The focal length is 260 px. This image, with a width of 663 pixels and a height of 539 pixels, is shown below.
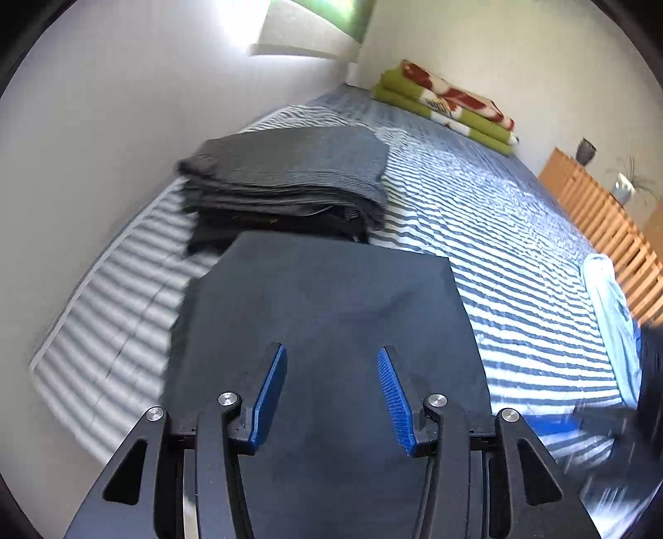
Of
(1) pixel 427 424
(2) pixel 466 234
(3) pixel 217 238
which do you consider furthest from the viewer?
(2) pixel 466 234

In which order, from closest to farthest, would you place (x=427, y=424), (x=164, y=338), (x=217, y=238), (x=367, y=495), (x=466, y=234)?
1. (x=427, y=424)
2. (x=367, y=495)
3. (x=164, y=338)
4. (x=217, y=238)
5. (x=466, y=234)

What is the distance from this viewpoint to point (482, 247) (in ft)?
1.124

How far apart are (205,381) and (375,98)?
144.7 cm

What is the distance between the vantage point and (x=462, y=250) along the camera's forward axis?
32.4 centimetres

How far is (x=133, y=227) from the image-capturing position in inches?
9.75

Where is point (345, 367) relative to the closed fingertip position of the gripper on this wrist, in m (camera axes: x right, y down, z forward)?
(0.010, 0.029, 0.052)

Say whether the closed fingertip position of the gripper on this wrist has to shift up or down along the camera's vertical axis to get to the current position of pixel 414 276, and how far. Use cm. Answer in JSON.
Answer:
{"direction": "up", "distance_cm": 3.9}

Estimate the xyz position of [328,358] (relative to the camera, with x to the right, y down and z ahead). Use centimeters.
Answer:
(-0.3, 5.8, 18.5)

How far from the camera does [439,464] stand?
0.044 meters

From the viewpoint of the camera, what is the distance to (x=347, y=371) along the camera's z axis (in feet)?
0.593

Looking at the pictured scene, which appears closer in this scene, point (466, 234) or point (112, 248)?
point (112, 248)

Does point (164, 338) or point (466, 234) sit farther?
point (466, 234)

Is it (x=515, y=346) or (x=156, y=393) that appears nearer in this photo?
(x=156, y=393)

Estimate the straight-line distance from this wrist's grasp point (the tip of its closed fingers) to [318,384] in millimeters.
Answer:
57

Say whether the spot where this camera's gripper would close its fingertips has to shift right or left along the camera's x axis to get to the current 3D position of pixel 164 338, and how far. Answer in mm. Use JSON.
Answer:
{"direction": "left", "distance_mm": 142}

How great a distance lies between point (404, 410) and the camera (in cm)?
6.8

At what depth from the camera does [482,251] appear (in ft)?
1.104

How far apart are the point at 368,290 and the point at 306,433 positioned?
0.132 m

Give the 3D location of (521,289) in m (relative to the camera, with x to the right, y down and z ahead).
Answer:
(0.276, 0.013, 0.304)

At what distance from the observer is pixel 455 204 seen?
0.407 m

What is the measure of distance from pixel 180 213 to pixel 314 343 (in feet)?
0.780

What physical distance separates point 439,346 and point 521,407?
12.8cm

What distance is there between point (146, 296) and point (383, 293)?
225mm

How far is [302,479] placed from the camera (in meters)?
0.126

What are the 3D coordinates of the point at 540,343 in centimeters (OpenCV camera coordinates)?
(27.1, 8.2, 24.6)

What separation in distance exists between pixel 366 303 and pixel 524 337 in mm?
215
